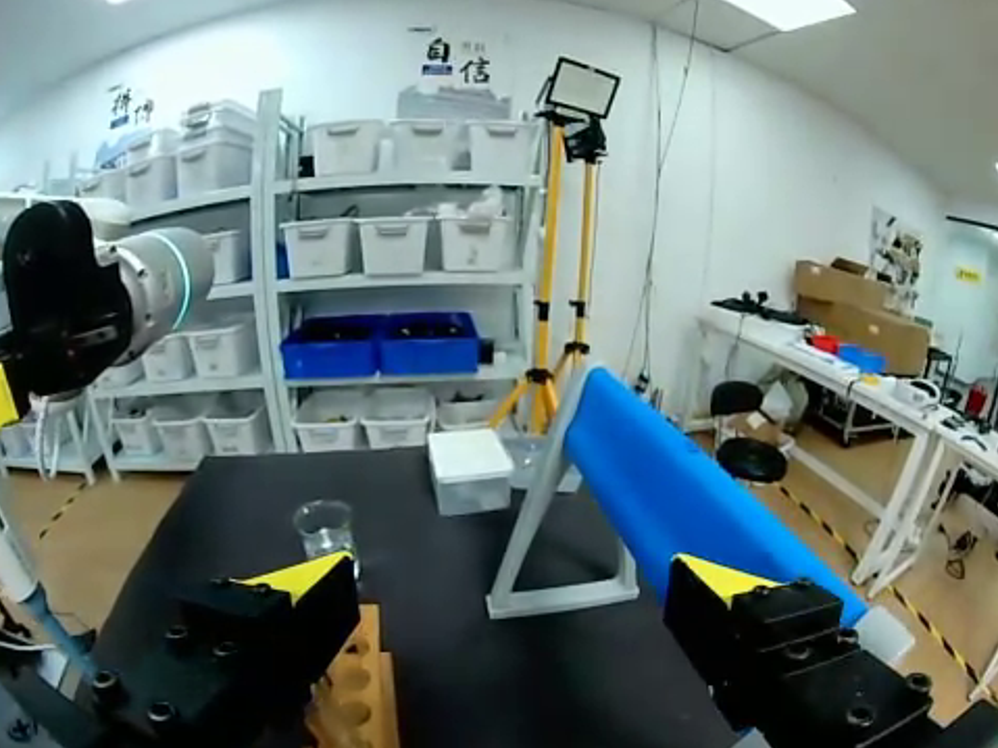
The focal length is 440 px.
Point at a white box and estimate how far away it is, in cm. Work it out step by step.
Pixel: (471, 461)
Edges: (432, 475), (511, 465)
Span in pixels = sqrt((511 - 432)**2 + (475 - 465)**2) = 80 px
Physical span ~ 10.5 cm
Depth = focal length * physical span / span in pixels = 440 * 10.5 / 80 = 57.8 cm
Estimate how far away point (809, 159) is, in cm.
241.8
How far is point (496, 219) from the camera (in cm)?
161.4
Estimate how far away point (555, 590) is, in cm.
44.2
